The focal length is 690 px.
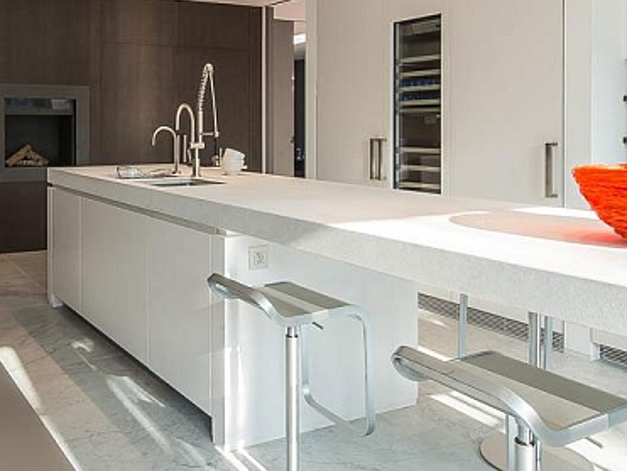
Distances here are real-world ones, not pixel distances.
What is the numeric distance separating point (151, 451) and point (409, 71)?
3.12 m

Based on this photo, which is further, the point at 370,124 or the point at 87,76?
the point at 87,76

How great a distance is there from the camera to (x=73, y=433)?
100 inches

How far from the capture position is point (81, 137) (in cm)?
593

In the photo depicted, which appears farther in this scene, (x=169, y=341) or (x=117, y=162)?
(x=117, y=162)

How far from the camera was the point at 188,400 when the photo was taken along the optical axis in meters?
2.88

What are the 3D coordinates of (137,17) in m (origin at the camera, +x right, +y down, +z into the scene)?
(-1.65, -2.06, 6.18)

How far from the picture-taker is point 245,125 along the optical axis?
7033 millimetres

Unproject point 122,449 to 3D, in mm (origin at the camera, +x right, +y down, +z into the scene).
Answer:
(-681, 748, 2454)

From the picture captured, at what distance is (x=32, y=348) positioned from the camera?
341 cm

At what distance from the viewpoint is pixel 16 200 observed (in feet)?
18.7

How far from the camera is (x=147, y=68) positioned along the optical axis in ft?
20.8

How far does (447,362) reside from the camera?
4.94 feet

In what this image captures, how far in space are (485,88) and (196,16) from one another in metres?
3.40

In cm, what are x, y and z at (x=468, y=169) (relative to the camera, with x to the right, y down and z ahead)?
(86, -41, 437)

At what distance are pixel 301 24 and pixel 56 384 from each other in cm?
686

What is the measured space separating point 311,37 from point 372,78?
27.5 inches

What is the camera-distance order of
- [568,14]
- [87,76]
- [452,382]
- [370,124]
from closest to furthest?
[452,382] → [568,14] → [370,124] → [87,76]

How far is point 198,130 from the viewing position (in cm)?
347

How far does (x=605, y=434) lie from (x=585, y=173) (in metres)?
1.80

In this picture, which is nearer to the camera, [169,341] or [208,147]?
[169,341]

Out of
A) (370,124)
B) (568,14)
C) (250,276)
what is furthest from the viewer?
(370,124)

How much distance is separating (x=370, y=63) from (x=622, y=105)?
5.18 feet
